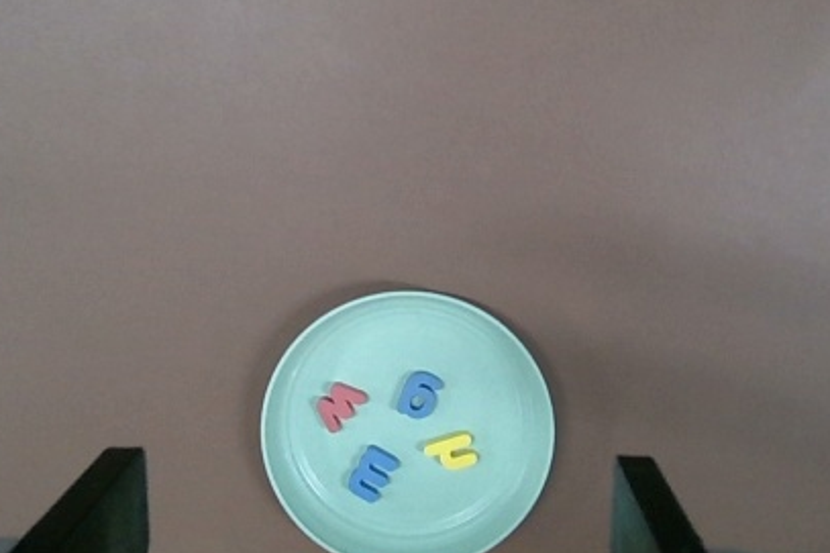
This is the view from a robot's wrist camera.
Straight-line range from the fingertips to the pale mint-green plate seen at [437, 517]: 43.2 cm.
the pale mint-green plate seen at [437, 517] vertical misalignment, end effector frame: Down by 20.2 cm.
